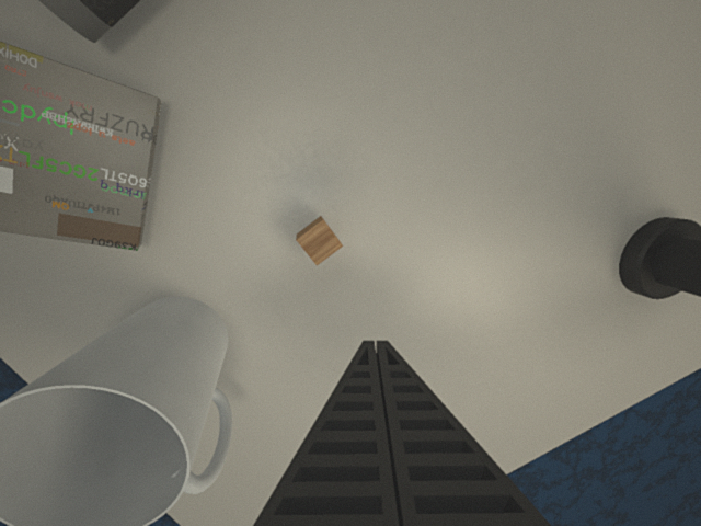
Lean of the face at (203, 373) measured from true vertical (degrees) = 4
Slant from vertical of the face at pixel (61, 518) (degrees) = 3
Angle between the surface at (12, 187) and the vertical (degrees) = 74
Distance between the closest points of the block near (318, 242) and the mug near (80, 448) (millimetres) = 100
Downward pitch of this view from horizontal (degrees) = 72
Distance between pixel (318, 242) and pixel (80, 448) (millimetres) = 210
